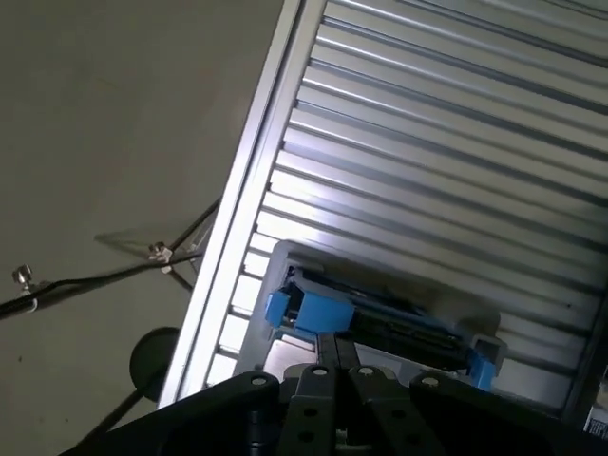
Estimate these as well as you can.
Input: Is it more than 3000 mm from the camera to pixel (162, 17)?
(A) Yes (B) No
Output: (B) No
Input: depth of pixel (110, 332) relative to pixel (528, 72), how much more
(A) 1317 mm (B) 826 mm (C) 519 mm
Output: (B) 826 mm
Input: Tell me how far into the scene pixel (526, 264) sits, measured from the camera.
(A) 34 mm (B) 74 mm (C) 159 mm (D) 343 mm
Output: (D) 343 mm
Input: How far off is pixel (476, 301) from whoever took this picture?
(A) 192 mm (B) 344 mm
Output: (B) 344 mm
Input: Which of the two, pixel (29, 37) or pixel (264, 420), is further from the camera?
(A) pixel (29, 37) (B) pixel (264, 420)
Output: (A) pixel (29, 37)
